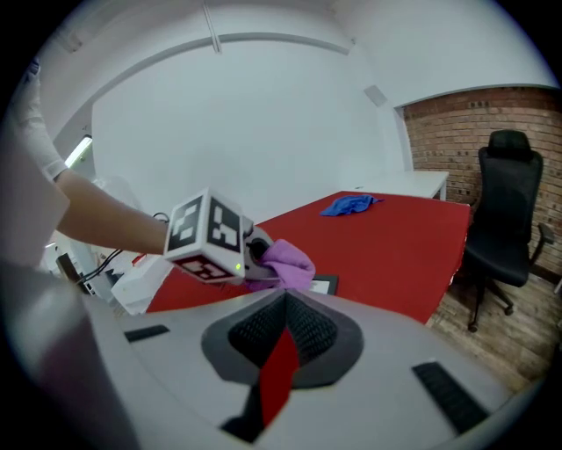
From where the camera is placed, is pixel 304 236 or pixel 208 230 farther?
pixel 304 236

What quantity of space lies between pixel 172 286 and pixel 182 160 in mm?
639

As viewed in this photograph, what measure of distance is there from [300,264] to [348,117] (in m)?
1.224

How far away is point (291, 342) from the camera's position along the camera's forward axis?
167 mm

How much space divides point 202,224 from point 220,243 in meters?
0.025

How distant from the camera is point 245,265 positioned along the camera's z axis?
187mm

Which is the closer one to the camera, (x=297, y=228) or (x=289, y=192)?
(x=297, y=228)

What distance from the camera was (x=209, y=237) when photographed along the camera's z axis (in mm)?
105

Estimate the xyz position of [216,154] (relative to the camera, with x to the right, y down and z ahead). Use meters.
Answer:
(-0.370, -0.386, 0.644)

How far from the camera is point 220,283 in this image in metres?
0.153

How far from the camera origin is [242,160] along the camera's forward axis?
2.288ft

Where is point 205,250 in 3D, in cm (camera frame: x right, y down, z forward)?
(-6.3, 2.1, 9.7)

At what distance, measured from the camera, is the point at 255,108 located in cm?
64.5

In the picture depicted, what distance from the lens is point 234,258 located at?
0.129m

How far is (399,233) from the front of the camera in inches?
12.29

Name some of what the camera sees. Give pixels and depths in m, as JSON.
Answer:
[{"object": "cloth", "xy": [287, 262], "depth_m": 0.230}]

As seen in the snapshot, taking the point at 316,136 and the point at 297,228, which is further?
the point at 316,136

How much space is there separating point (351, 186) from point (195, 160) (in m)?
1.093
